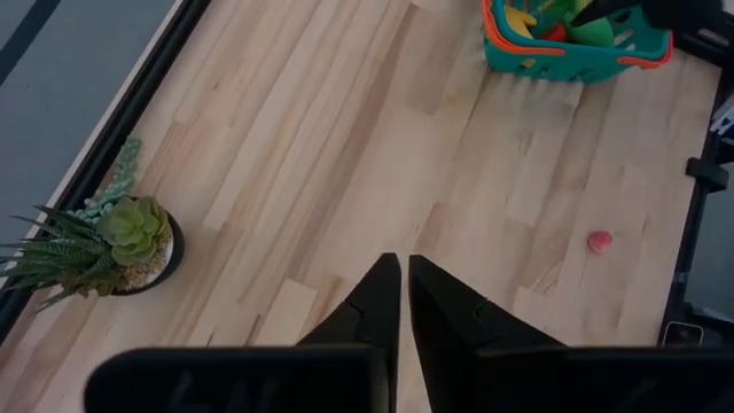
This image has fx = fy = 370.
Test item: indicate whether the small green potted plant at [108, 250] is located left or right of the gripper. left
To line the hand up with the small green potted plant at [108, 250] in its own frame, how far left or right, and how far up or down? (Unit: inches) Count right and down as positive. -10.5, 4.1
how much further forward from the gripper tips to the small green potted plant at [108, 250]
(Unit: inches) 9.0
